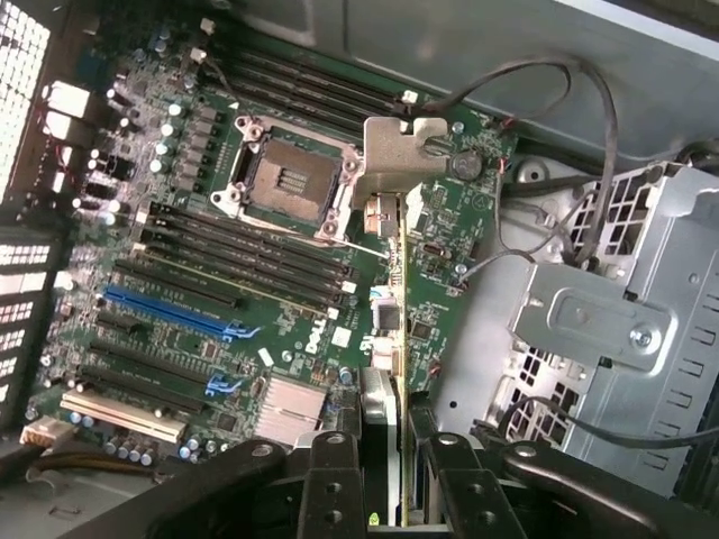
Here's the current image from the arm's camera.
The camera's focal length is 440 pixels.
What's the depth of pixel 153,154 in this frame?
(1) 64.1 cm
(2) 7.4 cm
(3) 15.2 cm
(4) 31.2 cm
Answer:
4
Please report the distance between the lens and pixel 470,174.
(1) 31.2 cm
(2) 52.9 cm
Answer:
1
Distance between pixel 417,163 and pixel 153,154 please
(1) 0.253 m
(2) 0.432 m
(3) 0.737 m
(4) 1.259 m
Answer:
1
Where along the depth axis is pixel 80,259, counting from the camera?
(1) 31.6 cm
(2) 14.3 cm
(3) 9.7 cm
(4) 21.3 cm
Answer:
1
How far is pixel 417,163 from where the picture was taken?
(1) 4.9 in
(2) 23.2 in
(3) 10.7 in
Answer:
1
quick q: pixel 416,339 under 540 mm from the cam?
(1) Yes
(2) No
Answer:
1
